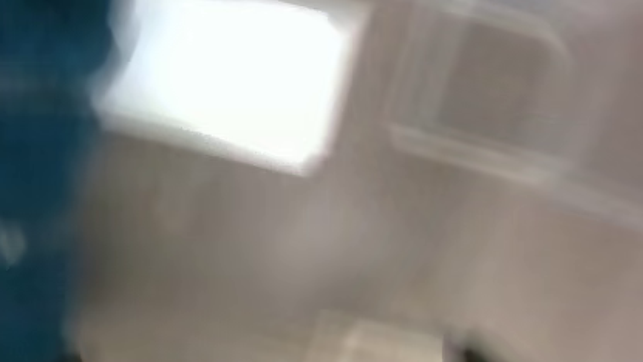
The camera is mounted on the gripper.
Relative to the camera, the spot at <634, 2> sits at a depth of 27.2 cm.
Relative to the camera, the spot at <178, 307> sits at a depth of 25.9 cm.
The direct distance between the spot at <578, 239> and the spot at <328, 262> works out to 13.3 cm.
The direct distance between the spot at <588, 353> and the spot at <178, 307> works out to 22.6 cm.
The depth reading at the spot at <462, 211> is 27.4 cm.
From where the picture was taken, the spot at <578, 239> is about 28.6 cm away.
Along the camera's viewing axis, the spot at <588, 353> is 29.5 cm out.
